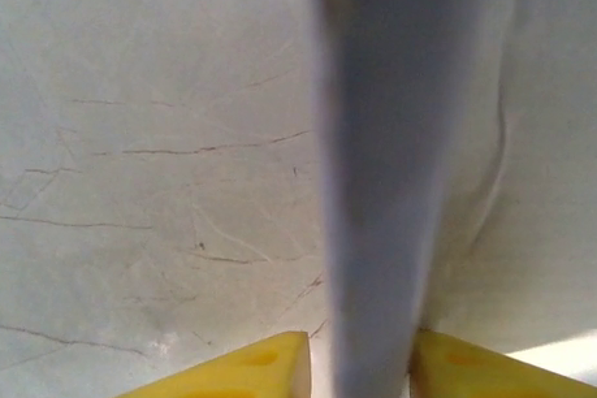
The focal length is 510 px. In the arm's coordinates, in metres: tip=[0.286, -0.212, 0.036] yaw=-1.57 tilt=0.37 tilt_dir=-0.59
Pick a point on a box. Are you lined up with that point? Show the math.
Box: pixel (376, 178)
Where the gripper would land: (341, 318)
Offset right in the image ~ 0.007 m
Offset up in the image ~ 0.031 m
Image right, in the arm's axes = (cos(yaw), sin(yaw)) = (cos(-1.57), sin(-1.57)) = (0.001, -1.000)
Image up, in the arm's axes = (-sin(yaw), cos(yaw)) = (1.000, 0.001)
Move = offset right * image right + offset up * image up = 0.007 * (0.001, -1.000) + 0.031 * (1.000, 0.001) = (0.031, -0.007) m
Goal = tip + move = (0.286, -0.212) + (0.031, -0.007) = (0.317, -0.219) m
Length of the move = sqrt(0.031**2 + (-0.007)**2) = 0.032 m
Lined up (within 0.02 m)? 0.032 >= 0.02, so no
